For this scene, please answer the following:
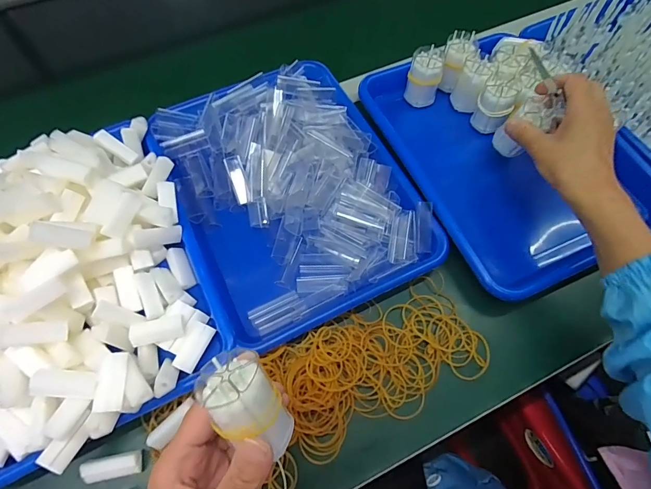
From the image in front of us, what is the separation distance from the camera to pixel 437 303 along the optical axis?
15.64 inches

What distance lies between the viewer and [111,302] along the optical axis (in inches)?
14.21

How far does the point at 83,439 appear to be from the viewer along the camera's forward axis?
307mm

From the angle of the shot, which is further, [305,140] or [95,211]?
[305,140]

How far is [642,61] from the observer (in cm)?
49.9

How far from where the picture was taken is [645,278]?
0.29 m

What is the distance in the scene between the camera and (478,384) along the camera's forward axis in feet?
1.25

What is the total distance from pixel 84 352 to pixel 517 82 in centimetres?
52.7

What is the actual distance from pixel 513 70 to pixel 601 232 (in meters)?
0.24

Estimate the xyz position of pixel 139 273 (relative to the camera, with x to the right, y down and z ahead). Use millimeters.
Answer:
(-184, 29, 375)

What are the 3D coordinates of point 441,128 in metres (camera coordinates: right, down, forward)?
(0.153, -0.152, 0.500)

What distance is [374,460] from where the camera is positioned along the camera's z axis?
340 mm

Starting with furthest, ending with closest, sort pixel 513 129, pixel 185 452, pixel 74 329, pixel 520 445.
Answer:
pixel 520 445, pixel 513 129, pixel 74 329, pixel 185 452

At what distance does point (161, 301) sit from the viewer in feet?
1.21

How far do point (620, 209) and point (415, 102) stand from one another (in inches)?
10.77

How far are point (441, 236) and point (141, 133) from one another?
36.3cm

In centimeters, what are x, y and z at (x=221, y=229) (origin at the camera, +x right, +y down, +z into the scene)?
(-11.8, -1.7, 43.2)

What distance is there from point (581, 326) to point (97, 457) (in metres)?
0.47

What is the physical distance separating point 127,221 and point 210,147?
137 mm

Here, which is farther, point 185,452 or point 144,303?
point 144,303

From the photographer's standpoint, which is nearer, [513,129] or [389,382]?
[389,382]

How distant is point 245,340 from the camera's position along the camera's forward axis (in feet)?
1.18

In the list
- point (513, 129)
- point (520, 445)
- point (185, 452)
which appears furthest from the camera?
point (520, 445)
